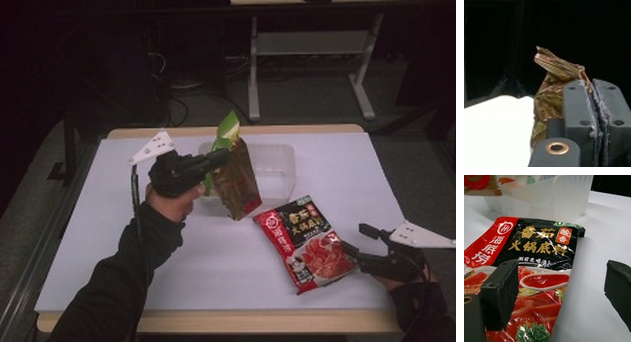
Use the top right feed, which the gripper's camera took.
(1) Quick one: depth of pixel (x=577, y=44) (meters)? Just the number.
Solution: 1.548
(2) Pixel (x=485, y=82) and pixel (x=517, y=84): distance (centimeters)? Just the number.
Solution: 19.7
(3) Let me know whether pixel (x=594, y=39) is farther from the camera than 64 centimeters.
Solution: Yes.
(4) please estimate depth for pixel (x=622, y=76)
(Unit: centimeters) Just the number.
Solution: 142.1
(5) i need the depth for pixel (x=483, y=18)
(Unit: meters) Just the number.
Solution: 1.573
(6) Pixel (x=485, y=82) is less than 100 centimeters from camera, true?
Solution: No.
